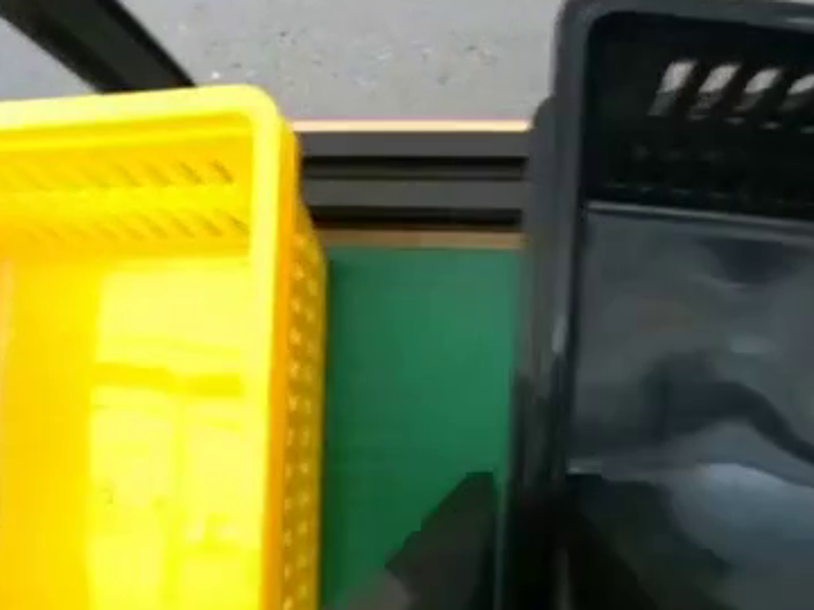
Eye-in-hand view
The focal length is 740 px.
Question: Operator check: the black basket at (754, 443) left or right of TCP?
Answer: right

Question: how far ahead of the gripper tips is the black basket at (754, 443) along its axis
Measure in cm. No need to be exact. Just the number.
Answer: 6

